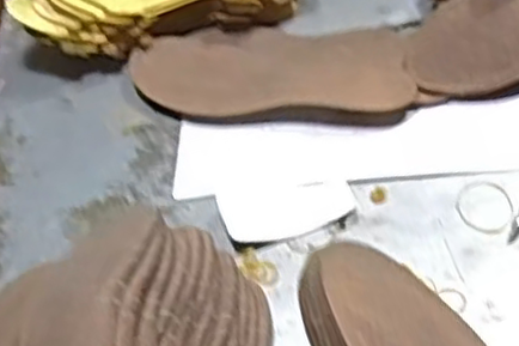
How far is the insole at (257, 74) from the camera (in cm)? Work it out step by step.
Endpoints: (129, 78), (410, 70)
Actual size ≈ 24.5 cm
Size in the image = √((410 − 129)² + (78 − 70)²) = 281 px
Focal length ≈ 800 px
Distance = focal length × actual size ÷ size in the image = 800 × 24.5 ÷ 281 = 69.8 cm
